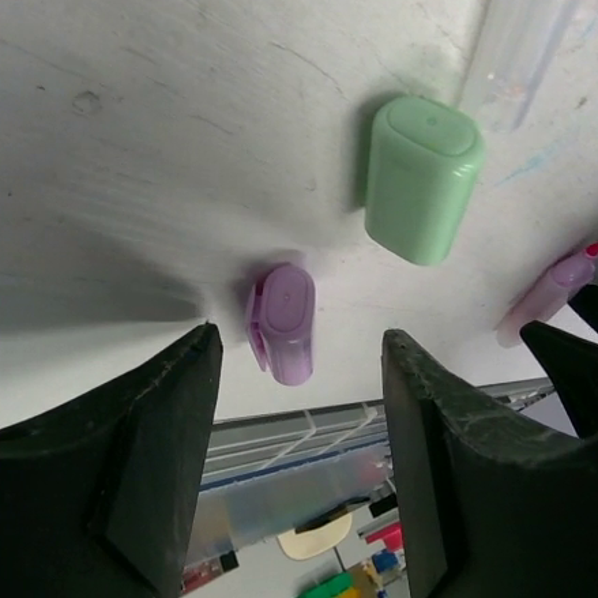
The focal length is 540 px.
Should the TCP slide left or right to align with the green highlighter @ (427, 145)?
Answer: Right
Is the purple highlighter @ (281, 304) left or right of the gripper, and by how much in cm?
Answer: 0.4 cm to the left
